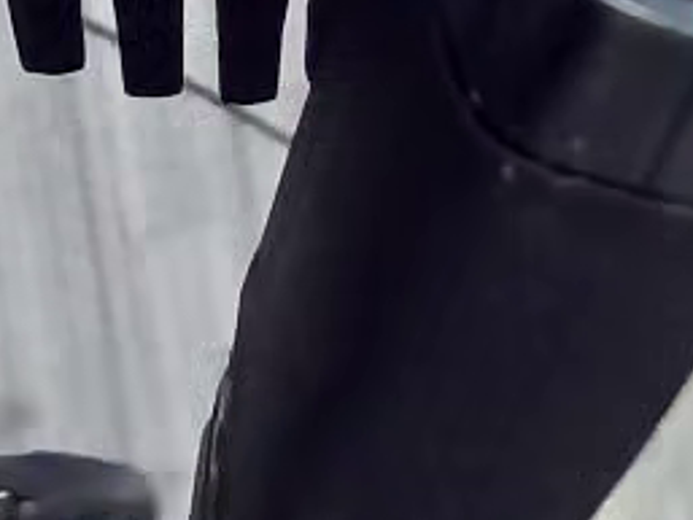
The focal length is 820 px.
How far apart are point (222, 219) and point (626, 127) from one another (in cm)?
58.0

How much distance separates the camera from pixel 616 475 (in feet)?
0.260

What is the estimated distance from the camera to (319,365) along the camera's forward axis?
2.83 inches

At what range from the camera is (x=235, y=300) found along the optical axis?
2.048 ft

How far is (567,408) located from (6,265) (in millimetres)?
567

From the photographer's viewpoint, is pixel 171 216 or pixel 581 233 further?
pixel 171 216

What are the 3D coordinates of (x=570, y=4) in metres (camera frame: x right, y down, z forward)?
(0.014, -0.016, 0.050)

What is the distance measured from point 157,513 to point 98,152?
26.5 centimetres

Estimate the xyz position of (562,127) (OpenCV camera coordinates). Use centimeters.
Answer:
(1.4, -0.9, 5.4)

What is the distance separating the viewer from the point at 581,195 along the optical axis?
56 mm

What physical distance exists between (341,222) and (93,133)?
0.560 meters

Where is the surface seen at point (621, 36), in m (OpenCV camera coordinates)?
(0.016, -0.013, 0.050)

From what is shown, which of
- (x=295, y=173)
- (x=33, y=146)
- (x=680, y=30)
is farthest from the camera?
(x=33, y=146)

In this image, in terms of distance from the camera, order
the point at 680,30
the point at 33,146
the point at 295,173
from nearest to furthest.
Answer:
the point at 680,30
the point at 295,173
the point at 33,146

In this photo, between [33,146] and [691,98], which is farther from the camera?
[33,146]

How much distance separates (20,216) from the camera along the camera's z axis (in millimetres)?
573

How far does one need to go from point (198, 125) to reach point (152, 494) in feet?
0.890

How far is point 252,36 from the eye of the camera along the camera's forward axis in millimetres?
155

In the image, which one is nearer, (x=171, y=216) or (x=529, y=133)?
(x=529, y=133)

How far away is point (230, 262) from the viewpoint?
24.57 inches

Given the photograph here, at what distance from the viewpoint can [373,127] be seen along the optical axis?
0.062m

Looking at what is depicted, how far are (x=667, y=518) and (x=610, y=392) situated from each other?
80.5 cm

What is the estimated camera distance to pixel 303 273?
0.071m
